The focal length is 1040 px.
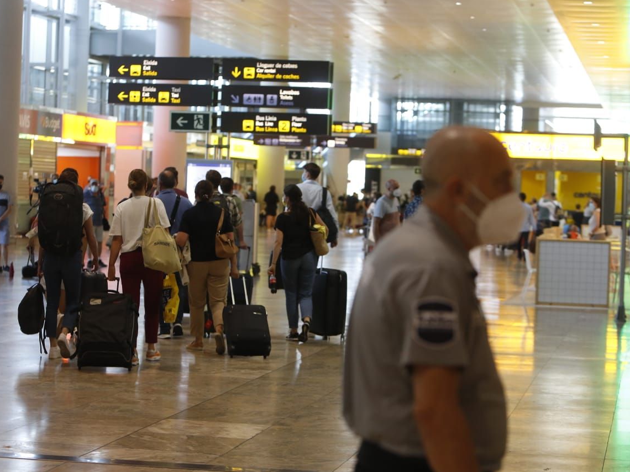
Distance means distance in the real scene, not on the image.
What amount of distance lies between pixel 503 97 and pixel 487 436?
2032 inches

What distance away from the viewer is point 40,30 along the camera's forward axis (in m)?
34.4

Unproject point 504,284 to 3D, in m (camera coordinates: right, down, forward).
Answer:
(3.63, 0.92, 20.05)

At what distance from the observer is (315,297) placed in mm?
11323

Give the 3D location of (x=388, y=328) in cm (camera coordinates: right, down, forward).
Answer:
(16, 20, 225)

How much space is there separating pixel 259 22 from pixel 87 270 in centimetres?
2133

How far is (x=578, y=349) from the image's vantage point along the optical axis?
11.4 meters

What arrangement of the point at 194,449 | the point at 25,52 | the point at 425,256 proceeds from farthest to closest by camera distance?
the point at 25,52, the point at 194,449, the point at 425,256

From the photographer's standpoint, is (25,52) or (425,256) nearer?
(425,256)

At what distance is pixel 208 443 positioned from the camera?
6404mm

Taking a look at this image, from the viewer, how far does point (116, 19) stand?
1568 inches

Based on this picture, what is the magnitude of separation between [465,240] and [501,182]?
0.15 metres

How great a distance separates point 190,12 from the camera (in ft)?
94.1

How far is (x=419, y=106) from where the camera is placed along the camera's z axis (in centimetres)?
6015

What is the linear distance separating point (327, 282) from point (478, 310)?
8978mm

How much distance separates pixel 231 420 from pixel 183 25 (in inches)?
919

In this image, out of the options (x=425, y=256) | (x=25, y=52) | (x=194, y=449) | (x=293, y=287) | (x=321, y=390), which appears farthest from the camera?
(x=25, y=52)

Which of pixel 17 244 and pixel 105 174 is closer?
pixel 17 244

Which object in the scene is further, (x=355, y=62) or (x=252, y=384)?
(x=355, y=62)

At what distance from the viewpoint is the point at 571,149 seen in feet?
126

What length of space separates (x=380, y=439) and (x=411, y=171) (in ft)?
201

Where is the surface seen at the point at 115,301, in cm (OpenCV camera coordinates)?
(-172, 56, 893)

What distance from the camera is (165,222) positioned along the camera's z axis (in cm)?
953
